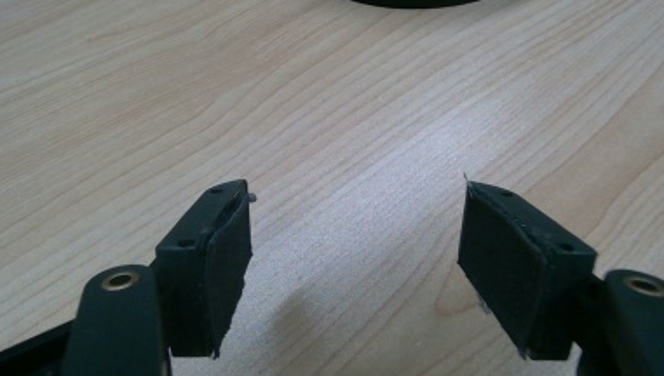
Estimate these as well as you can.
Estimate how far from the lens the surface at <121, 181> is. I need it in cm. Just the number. 15.2
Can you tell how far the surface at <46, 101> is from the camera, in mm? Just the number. 182
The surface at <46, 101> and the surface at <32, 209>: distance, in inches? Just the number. 2.6
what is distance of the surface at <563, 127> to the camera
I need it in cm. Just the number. 15.0
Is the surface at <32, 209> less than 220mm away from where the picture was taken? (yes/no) Yes
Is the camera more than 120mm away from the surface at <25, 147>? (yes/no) Yes
